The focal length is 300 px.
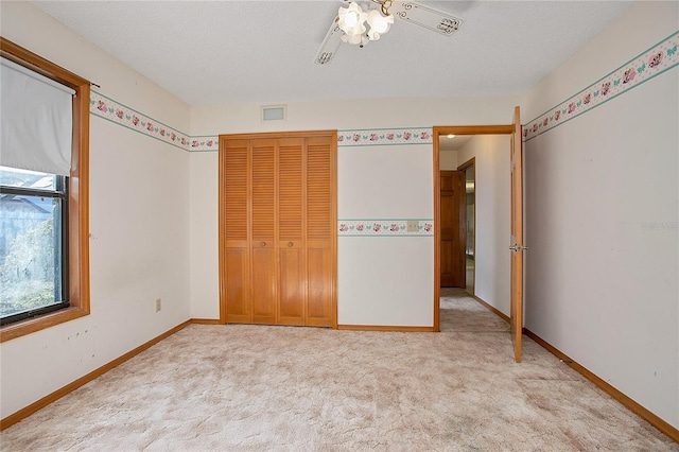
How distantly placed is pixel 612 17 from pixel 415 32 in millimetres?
1225

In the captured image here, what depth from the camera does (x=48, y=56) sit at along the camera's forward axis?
1890mm

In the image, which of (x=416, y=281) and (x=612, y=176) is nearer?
(x=612, y=176)

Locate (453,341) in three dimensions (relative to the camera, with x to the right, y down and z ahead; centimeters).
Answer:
(107, 108, 284)

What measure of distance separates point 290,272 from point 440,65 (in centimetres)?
242

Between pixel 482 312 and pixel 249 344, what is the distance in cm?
279

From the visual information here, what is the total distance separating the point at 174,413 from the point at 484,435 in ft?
5.68

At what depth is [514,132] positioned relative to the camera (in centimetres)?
264

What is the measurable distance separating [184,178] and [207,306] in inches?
55.9

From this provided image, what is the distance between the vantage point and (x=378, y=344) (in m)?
2.78

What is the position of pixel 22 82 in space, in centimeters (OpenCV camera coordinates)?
(-183, -83, 175)

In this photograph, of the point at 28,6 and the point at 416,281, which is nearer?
the point at 28,6

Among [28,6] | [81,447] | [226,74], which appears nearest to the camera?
[81,447]

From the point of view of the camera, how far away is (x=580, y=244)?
2246mm

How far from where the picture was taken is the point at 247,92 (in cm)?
301

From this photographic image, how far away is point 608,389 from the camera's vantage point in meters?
1.96

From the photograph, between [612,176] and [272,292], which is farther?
[272,292]

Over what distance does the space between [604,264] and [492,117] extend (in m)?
1.75

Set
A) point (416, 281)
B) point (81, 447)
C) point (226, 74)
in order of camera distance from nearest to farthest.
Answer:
point (81, 447) < point (226, 74) < point (416, 281)

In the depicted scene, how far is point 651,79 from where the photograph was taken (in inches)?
66.9

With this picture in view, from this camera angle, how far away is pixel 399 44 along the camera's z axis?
2.18 metres

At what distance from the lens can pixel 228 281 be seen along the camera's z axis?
3.36 meters

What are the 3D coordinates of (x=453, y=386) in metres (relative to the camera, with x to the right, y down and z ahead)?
(0.77, 1.09, 2.05)
